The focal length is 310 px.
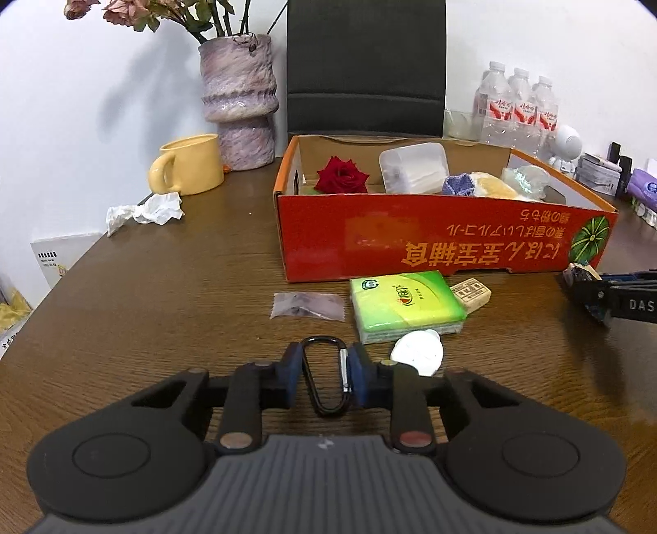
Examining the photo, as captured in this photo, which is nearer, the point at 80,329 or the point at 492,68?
the point at 80,329

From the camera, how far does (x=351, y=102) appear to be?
1.409ft

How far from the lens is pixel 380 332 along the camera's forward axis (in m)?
0.172

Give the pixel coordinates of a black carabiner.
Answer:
(325, 384)

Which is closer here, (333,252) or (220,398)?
(220,398)

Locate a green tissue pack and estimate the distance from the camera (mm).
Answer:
(405,306), 180 mm

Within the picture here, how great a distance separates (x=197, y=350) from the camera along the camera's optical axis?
7.11 inches

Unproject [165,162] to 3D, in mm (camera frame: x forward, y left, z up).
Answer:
(359, 221, 153)

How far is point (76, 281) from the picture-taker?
0.246 meters

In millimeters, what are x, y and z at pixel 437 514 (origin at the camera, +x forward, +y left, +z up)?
(37, -18, -39)

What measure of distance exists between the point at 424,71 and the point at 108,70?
0.677 meters

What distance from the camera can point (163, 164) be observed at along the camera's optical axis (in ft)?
1.166

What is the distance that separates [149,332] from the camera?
0.193 metres

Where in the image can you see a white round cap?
(419, 355)

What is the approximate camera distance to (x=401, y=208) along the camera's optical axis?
0.194 meters

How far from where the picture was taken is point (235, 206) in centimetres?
36.6

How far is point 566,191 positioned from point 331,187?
0.289m

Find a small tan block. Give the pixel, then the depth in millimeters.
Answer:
(471,293), 201 millimeters

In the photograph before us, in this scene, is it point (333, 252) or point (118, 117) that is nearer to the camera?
point (333, 252)

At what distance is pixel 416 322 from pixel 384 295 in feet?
0.092

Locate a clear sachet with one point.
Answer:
[308,306]

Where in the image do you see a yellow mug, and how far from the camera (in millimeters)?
[189,164], 390 millimeters

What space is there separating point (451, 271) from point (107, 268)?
0.332m
